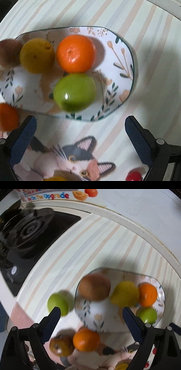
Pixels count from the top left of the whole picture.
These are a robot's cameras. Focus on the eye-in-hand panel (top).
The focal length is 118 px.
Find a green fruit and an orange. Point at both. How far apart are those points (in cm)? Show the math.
Green fruit: pixel (75, 92), depth ≈ 15.0 cm
Orange: pixel (75, 54), depth ≈ 15.7 cm
Offset across the image ≈ 5.1 cm
Depth offset = 15.7 - 15.0 = 0.7 cm
Straight-line distance = √(offset across the image² + depth offset²) = √(5.1² + 0.7²) = 5.1 cm
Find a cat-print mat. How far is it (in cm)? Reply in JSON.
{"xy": [73, 159], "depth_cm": 19.2}
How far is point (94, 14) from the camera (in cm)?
21.9
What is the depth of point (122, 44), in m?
0.171
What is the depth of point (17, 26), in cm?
26.6
